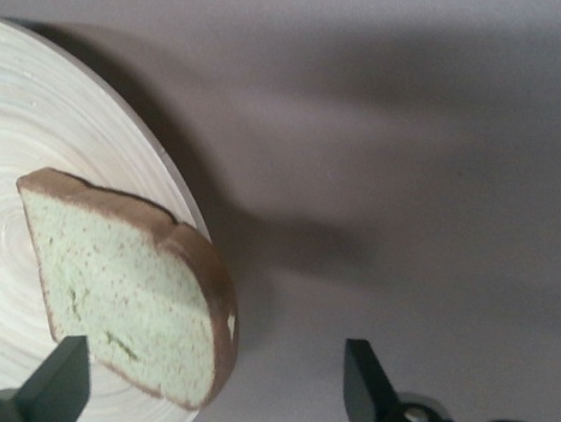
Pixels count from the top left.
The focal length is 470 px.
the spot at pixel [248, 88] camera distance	0.226 m
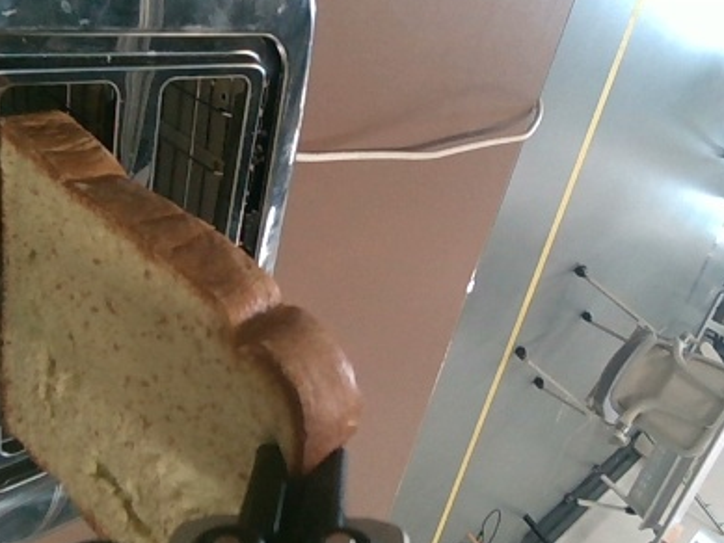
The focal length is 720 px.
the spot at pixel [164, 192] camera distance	0.304 m
